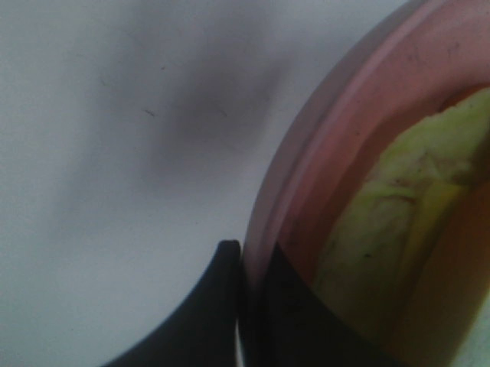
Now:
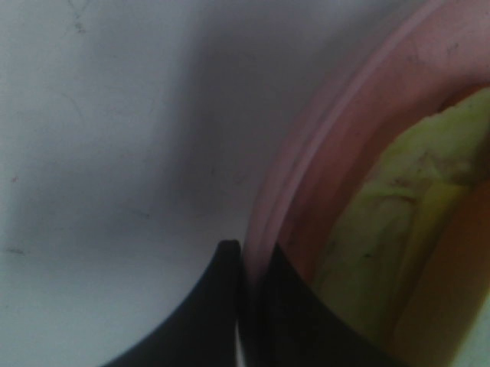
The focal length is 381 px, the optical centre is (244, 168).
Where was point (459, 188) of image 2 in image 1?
moved
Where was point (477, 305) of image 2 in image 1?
moved
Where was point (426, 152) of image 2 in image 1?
moved
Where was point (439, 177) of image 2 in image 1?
moved
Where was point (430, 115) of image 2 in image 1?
moved
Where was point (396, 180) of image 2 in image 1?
moved
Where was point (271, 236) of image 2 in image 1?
on the gripper
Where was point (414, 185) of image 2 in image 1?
moved
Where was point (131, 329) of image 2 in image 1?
[197, 191]
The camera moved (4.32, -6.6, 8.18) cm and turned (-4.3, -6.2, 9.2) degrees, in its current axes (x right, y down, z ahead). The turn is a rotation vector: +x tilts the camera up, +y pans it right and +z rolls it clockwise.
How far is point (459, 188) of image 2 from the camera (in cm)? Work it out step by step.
Same point in image 1: it moved, so can't triangulate
Depth by eye ≈ 10.9 cm
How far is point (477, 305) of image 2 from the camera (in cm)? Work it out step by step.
Same point in image 1: it moved, so can't triangulate
Depth by eye ≈ 9.7 cm
